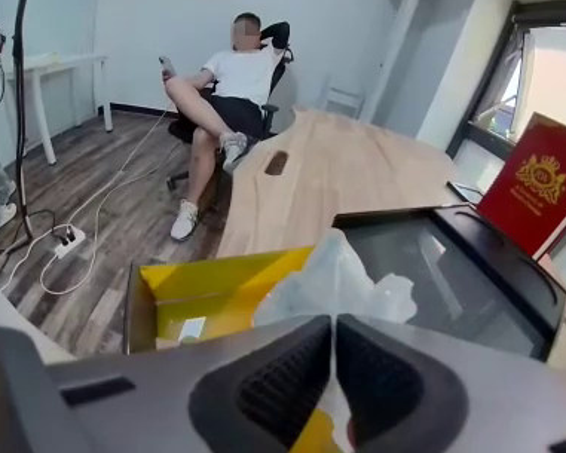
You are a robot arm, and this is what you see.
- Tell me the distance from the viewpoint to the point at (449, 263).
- 7.3 inches.
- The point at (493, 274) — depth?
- 6.5 inches.
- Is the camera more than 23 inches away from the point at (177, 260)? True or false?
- True.
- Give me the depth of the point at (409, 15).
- 41.7 inches.
